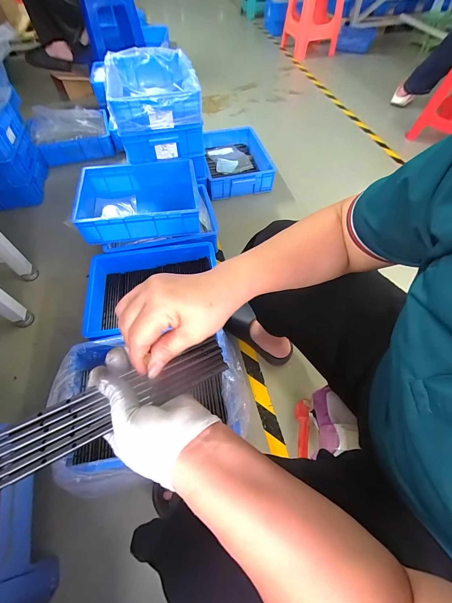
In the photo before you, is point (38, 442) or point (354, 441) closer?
point (38, 442)

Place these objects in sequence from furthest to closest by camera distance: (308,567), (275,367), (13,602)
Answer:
(275,367) > (13,602) > (308,567)

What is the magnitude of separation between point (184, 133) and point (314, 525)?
1.136m

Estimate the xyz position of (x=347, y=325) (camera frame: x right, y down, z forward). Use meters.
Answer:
(0.209, 0.041, 0.457)

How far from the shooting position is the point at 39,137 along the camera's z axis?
136.0 cm

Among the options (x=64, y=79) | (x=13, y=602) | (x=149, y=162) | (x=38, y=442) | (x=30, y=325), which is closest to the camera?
(x=38, y=442)

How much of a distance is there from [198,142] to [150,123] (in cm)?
18.1

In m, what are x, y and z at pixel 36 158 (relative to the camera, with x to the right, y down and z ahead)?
(-0.916, -0.689, 1.278)

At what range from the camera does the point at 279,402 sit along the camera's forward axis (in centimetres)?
73.8

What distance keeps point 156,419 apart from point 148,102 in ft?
3.323

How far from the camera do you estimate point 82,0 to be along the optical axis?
1.731 m

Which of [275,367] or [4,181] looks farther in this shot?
[4,181]

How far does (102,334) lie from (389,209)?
725 millimetres

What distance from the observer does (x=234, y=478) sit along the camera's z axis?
0.205 meters

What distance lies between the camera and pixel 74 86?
1.932 m

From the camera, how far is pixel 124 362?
0.276 meters

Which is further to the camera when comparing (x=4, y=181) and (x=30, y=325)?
(x=4, y=181)

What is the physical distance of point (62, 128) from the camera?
1354mm

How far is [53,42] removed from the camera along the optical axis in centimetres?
182.2

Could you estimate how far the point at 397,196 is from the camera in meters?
0.245

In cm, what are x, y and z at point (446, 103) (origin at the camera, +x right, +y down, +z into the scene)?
(110.0, -98.6, 132.4)

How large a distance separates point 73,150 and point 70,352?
1241mm

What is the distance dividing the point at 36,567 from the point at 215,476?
61.5 cm
